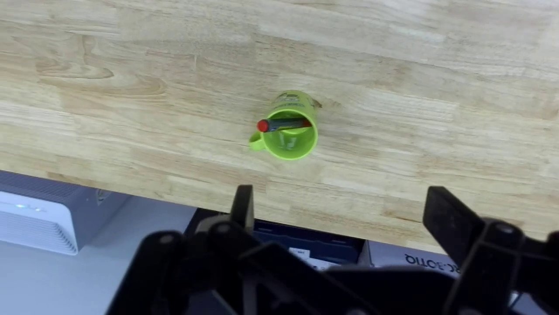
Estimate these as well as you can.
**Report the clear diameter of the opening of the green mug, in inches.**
3 inches.

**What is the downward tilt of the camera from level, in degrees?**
60 deg.

